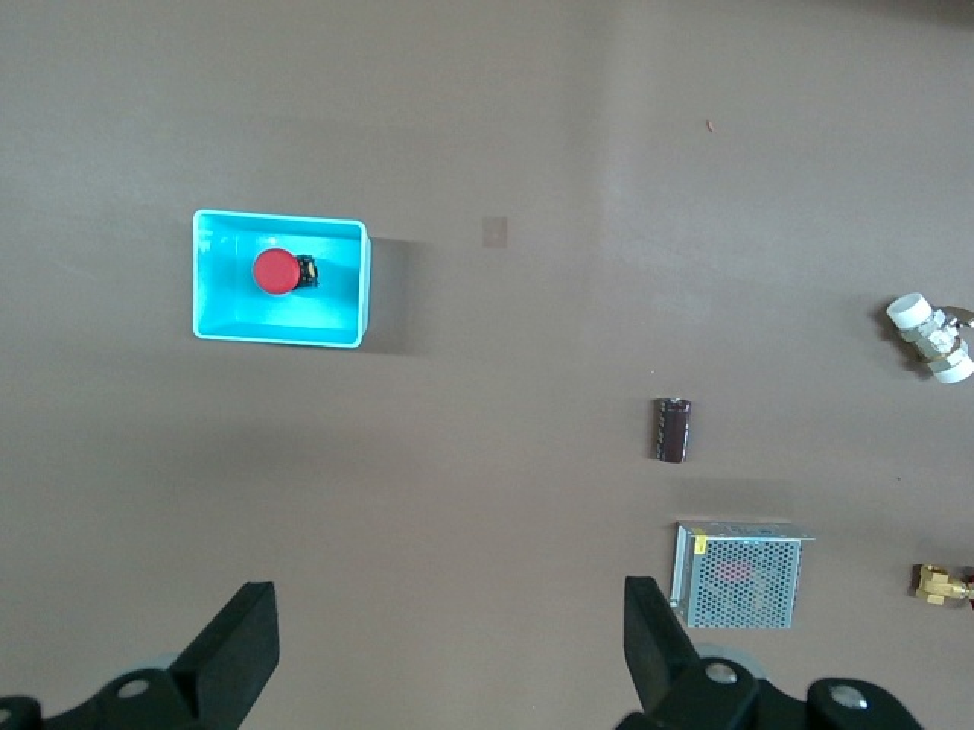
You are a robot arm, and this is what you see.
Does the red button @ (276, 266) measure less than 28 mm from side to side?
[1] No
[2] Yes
1
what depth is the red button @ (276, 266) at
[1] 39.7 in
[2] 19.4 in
2
